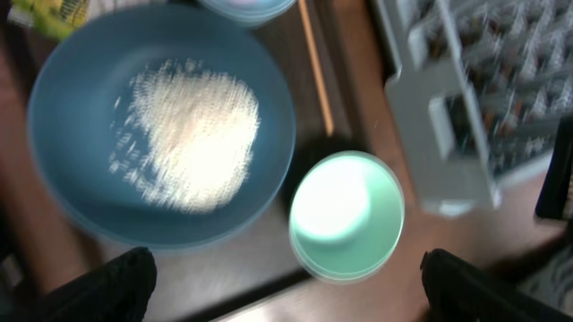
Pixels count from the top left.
### quick check: point x=54, y=234 or point x=476, y=245 closer to cam?
point x=54, y=234

### quick check: point x=374, y=54 or point x=195, y=225 closer to cam?
point x=195, y=225

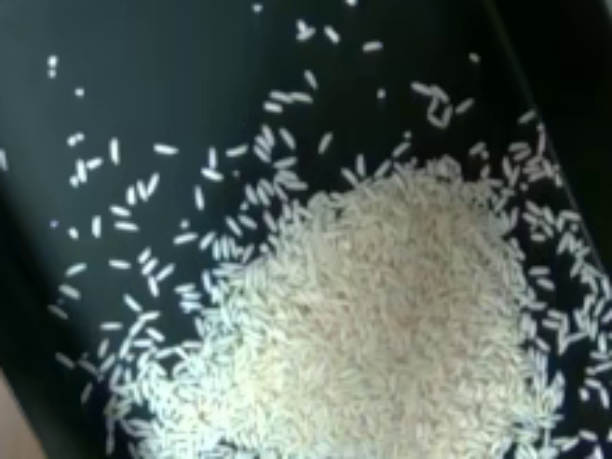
### quick check: point x=549, y=250 or point x=74, y=205 closer to cam?
point x=74, y=205

